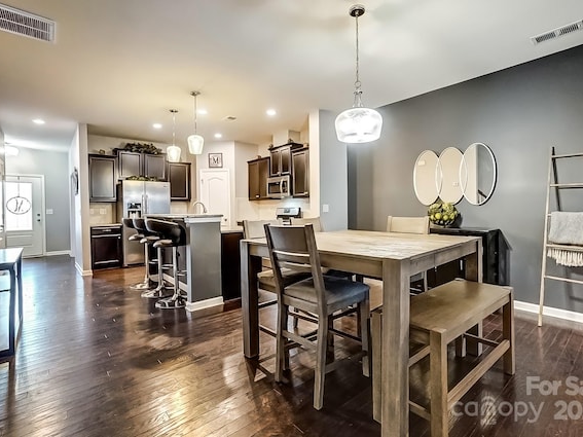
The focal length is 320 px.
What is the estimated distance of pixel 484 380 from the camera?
6.65 ft

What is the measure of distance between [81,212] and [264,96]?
4.03m

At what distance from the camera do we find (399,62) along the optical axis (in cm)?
327

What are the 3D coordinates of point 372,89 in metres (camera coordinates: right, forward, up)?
(1.04, 4.06, 1.65)

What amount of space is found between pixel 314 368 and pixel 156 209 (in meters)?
5.38

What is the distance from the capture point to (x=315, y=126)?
490 cm

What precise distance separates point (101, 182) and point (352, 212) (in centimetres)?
479

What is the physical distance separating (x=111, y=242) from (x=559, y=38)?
7050 mm

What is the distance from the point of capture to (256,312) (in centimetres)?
244

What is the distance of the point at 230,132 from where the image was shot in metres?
6.41

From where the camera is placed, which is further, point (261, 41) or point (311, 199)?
point (311, 199)

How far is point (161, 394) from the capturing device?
6.48ft

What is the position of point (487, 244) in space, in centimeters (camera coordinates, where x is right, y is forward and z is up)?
(210, 334, -27)

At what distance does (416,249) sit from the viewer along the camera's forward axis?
69.8 inches

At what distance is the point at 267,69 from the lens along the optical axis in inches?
136

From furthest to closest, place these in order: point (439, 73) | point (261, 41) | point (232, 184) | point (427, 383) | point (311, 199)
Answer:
point (232, 184)
point (311, 199)
point (439, 73)
point (261, 41)
point (427, 383)

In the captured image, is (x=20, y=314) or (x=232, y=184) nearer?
(x=20, y=314)

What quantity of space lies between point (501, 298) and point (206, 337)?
7.58 ft

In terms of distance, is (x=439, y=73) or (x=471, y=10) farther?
(x=439, y=73)

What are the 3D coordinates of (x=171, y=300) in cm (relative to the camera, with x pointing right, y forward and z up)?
(-141, 382, -97)

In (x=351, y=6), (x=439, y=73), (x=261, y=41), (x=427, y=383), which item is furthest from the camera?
(x=439, y=73)

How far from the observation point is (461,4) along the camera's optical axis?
233cm

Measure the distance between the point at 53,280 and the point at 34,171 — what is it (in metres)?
4.43
